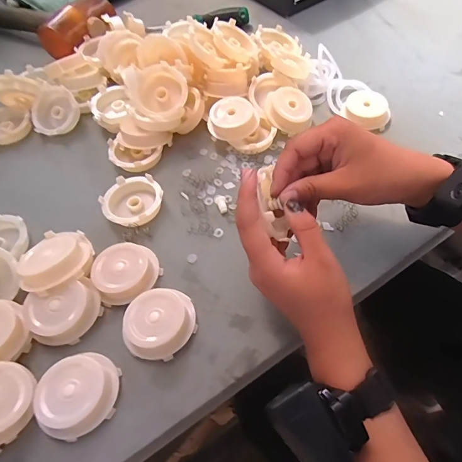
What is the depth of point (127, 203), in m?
0.355
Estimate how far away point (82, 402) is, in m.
0.254
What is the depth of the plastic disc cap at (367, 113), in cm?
43.3
